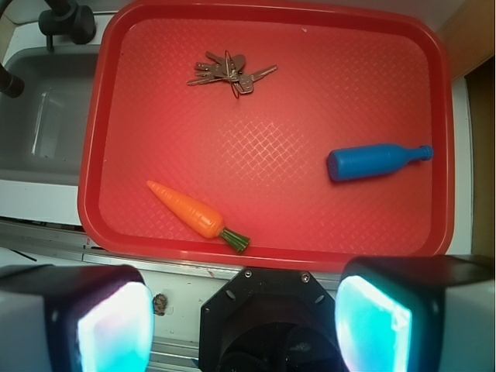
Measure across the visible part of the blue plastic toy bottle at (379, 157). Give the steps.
Physical size ≈ 3.3 cm
Opposite edges: (378, 144), (382, 175)
Size in pixels = √((382 − 378)² + (175 − 144)²) = 31 px
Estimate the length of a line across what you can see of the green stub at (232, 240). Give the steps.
Physical size ≈ 3.1 cm
Opposite edges: (220, 235), (246, 247)
Size in pixels = √((246 − 220)² + (247 − 235)²) = 29 px
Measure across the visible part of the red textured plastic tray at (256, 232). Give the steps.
Physical size ≈ 41.7 cm
Opposite edges: (89, 119), (452, 148)
Size in pixels = √((452 − 89)² + (148 − 119)²) = 364 px
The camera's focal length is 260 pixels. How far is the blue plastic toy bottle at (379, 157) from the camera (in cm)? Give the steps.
Distance from the camera = focal length × physical size ÷ size in pixels = 260 × 3.3 ÷ 31 = 27.7 cm
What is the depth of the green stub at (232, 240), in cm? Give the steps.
Distance from the camera = focal length × physical size ÷ size in pixels = 260 × 3.1 ÷ 29 = 27.8 cm
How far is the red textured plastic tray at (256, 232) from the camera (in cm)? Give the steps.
Distance from the camera = focal length × physical size ÷ size in pixels = 260 × 41.7 ÷ 364 = 29.8 cm
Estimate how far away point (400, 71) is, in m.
0.295
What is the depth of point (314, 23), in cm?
29.9
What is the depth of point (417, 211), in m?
0.280
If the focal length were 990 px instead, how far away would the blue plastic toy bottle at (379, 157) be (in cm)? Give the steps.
Distance from the camera = focal length × physical size ÷ size in pixels = 990 × 3.3 ÷ 31 = 105.4 cm
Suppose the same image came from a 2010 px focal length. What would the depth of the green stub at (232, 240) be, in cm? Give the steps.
Distance from the camera = focal length × physical size ÷ size in pixels = 2010 × 3.1 ÷ 29 = 214.9 cm
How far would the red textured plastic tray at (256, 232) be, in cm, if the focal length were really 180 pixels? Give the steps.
Distance from the camera = focal length × physical size ÷ size in pixels = 180 × 41.7 ÷ 364 = 20.6 cm
